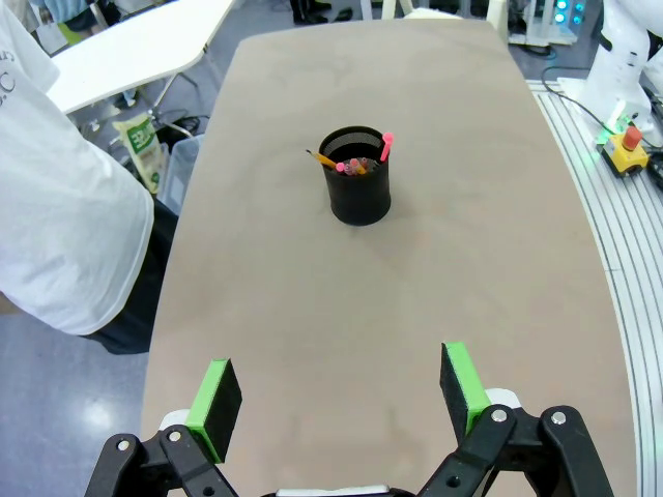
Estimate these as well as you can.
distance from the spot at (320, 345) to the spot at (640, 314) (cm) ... 54.8
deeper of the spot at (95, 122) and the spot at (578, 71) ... spot at (95, 122)
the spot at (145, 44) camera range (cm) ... 93.2
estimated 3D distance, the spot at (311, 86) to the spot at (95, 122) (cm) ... 277.8
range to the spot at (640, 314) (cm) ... 48.6
